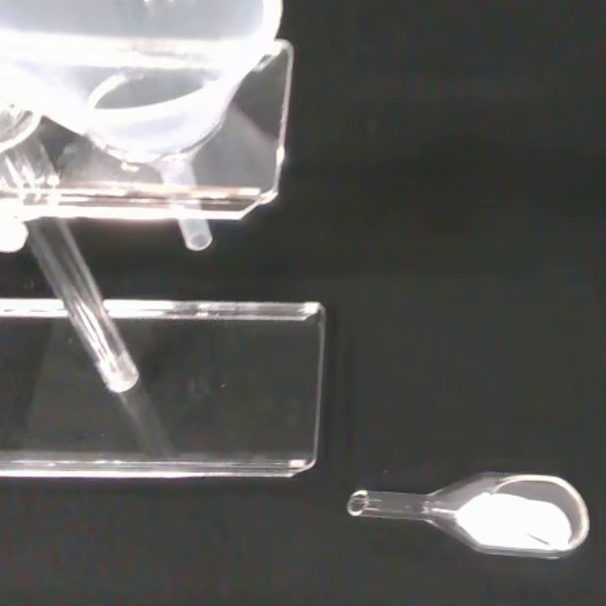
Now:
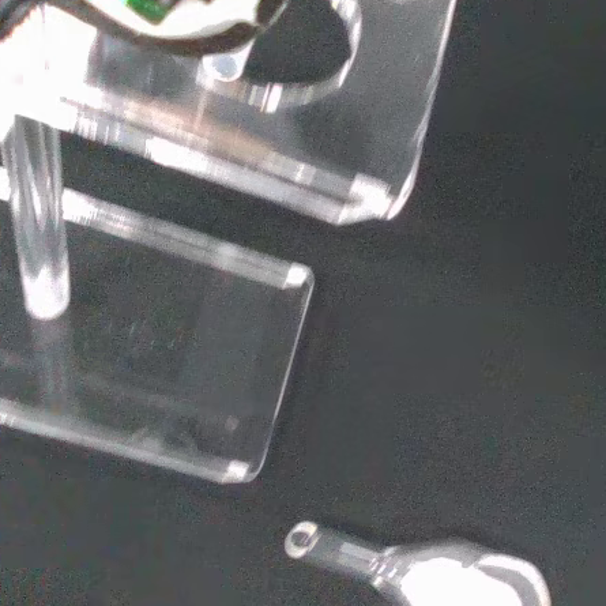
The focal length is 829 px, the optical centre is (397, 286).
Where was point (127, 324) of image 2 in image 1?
[188, 381]
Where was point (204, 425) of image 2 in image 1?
[265, 438]
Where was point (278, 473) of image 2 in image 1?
[332, 458]
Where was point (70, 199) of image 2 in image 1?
[124, 304]
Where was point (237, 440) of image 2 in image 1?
[293, 442]
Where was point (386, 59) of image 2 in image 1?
[253, 105]
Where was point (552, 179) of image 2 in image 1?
[505, 170]
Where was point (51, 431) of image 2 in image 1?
[150, 473]
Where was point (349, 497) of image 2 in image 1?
[393, 462]
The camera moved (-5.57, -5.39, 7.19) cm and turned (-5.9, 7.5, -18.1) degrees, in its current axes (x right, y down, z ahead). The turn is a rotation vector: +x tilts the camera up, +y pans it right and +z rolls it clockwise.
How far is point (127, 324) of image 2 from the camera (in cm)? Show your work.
Same point in image 1: (188, 381)
Lens distortion: small
With the camera's turn undone = (188, 381) rotated by (5.9, -7.5, 18.1) degrees = (64, 209)
Shift in y = 209 − 324 = -115 px
Pixels from centre = 209 − 286 = -77 px
Depth = (focal length × move down − pixels from centre × move ahead) ÷ shift = (829 × (-5.39) − (-77) × 7.19) ÷ (-115) = (-4468.31 − (-553.63)) ÷ (-115) = -3914.68 ÷ (-115) = 34.0 cm
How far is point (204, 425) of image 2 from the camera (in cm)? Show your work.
Same point in image 1: (265, 438)
Lens distortion: small
With the camera's turn undone = (265, 438) rotated by (5.9, -7.5, 18.1) degrees = (126, 289)
Shift in y = 289 − 425 = -136 px
Pixels from centre = 289 − 286 = 3 px
Depth = (focal length × move down − pixels from centre × move ahead) ÷ shift = (829 × (-5.39) − 3 × 7.19) ÷ (-136) = (-4468.31 − 21.57) ÷ (-136) = -4489.88 ÷ (-136) = 33.0 cm
